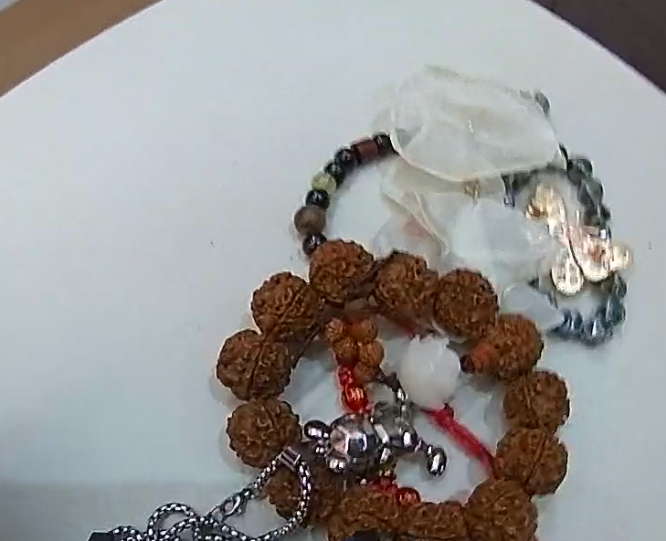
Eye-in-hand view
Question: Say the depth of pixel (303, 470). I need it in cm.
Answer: 12.8

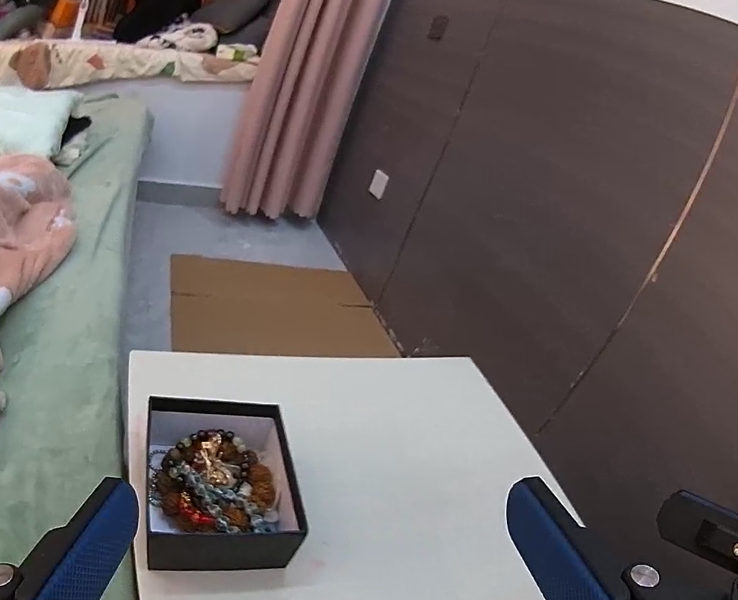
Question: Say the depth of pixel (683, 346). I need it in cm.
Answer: 62.6

